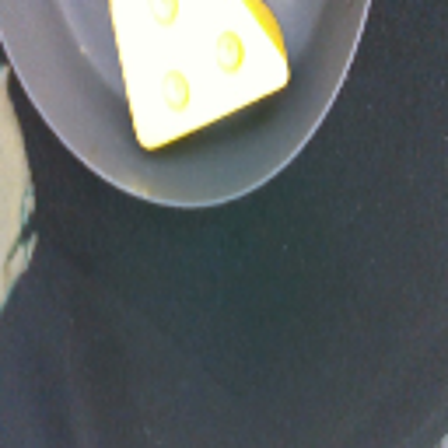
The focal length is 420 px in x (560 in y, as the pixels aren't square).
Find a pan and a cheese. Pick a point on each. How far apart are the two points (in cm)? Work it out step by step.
Pan: at (218, 166), depth ≈ 15.3 cm
Cheese: at (194, 71), depth ≈ 14.2 cm
Difference in the image plane ≈ 2.4 cm
Depth difference = 15.3 − 14.2 = 1.1 cm
Total distance = √(difference in the image plane² + depth difference²) = √(2.4² + 1.1²) = 2.6 cm
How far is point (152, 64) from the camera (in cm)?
14.1
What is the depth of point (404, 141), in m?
0.168
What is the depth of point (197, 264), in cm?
19.0
